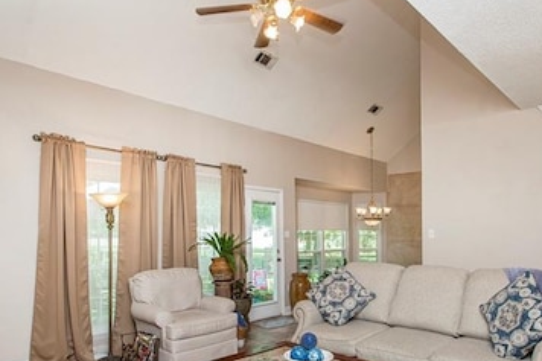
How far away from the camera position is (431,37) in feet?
16.7

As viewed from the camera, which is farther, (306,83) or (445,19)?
(306,83)

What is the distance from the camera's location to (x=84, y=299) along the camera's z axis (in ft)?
13.4

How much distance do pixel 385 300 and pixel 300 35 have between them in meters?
3.20

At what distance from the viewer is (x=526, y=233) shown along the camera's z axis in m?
4.29

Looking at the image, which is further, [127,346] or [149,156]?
[149,156]

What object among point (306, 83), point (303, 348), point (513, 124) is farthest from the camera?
point (306, 83)

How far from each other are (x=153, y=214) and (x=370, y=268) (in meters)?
2.45

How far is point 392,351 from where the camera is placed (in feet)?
9.46

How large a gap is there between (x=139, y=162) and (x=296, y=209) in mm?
2993

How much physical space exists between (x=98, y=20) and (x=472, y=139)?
4028mm

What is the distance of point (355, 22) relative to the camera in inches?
202

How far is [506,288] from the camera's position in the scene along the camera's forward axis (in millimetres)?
2934

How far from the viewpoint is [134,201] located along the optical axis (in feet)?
15.1

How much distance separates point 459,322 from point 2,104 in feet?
14.1

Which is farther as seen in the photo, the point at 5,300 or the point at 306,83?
the point at 306,83

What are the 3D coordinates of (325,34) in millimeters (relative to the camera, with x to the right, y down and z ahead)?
(643, -1685, 5178)

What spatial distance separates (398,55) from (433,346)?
4.41 m

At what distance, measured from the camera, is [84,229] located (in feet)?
13.8

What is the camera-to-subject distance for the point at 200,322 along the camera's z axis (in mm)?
3821

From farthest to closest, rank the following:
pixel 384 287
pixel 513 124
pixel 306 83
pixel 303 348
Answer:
pixel 306 83 > pixel 513 124 > pixel 384 287 > pixel 303 348

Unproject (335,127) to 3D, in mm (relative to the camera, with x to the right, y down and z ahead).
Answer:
(1071, -839, 7056)

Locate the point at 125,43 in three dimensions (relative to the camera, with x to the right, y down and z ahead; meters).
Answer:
(-1.41, -1.31, 4.32)
